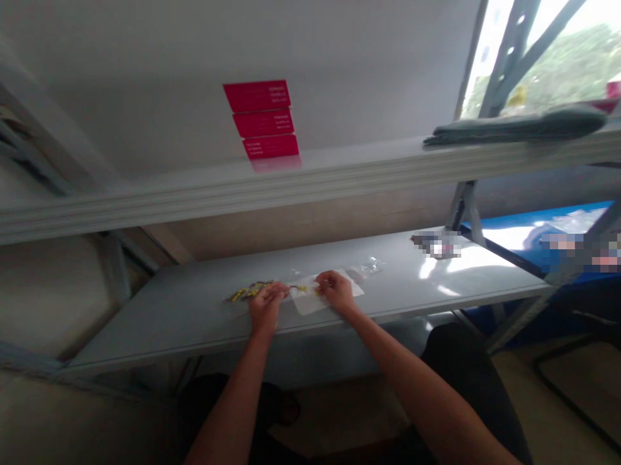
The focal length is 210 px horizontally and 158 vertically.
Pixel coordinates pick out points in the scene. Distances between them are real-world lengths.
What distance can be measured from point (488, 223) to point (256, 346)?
0.868m

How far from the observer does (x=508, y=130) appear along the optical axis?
228mm

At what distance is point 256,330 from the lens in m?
0.414

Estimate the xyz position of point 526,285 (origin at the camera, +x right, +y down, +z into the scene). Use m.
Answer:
(0.535, 0.175, 0.466)

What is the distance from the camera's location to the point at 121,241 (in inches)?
28.48

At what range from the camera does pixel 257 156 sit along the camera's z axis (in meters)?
0.438

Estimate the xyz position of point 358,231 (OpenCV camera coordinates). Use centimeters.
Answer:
(23.9, -0.3, 99.0)

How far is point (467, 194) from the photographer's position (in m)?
0.664

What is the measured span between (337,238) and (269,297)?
0.559 meters

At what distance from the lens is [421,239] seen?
72.6 cm

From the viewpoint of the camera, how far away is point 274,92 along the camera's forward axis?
36.7 centimetres

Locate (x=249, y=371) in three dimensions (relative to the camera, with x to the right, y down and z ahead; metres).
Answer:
(-0.097, 0.303, 0.343)

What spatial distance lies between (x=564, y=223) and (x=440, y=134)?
82.0cm

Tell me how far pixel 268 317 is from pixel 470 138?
0.522m

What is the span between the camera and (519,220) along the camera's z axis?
698 mm

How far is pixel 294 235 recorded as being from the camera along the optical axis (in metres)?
0.961

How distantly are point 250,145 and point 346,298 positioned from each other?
1.529 feet

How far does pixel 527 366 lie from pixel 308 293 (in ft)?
3.245
